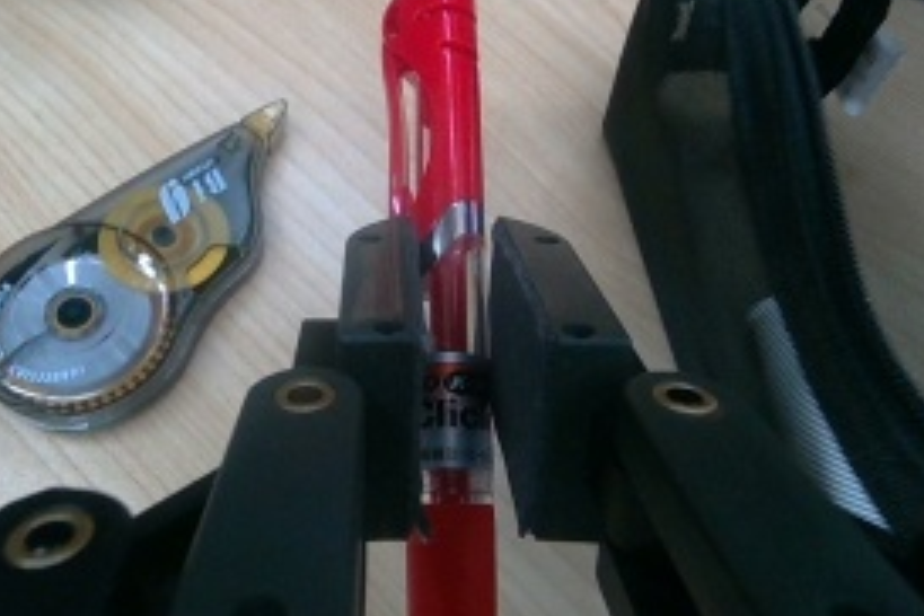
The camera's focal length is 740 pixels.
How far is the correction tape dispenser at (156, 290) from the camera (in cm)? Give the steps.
Real size: about 4.5 cm
Endpoints: (105, 197), (192, 354)
Size in the image = sqrt((192 - 105)^2 + (354 - 197)^2) = 179 px
Depth = focal length * real size / size in the image = 740 * 4.5 / 179 = 18.6 cm
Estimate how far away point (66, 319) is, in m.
0.164
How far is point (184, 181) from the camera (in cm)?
18.5
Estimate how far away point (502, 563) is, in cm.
15.8
